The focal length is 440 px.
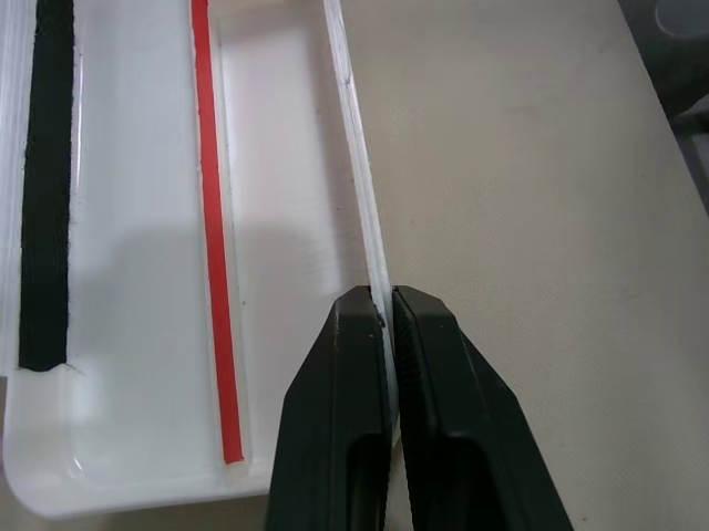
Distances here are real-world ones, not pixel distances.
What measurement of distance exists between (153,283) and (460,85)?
106 mm

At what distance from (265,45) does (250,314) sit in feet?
0.284

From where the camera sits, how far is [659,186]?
4.57 inches

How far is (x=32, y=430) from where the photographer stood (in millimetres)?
111

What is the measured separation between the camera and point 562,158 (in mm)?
123

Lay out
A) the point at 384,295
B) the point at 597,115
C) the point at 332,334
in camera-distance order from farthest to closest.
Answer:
the point at 597,115 > the point at 384,295 > the point at 332,334

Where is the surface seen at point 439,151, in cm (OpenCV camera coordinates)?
(2.5, -3.3, 12.5)

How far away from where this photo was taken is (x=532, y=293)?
0.112 metres

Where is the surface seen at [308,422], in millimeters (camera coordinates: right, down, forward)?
(-6, 22, 60)

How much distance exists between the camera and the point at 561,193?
120 mm

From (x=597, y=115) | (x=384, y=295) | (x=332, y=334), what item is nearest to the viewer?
(x=332, y=334)

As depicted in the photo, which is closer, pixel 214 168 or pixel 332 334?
pixel 332 334

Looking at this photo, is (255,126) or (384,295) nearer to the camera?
(384,295)

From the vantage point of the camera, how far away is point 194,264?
0.119 meters

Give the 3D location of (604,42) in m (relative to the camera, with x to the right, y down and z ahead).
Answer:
(0.077, -0.069, 0.132)

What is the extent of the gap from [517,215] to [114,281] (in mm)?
112

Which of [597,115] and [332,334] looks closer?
[332,334]

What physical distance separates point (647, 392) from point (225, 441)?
0.102 m

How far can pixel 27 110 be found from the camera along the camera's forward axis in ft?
0.411

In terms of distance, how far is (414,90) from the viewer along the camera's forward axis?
131 mm

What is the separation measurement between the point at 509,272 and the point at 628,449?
1.92 inches

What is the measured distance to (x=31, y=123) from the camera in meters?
0.126
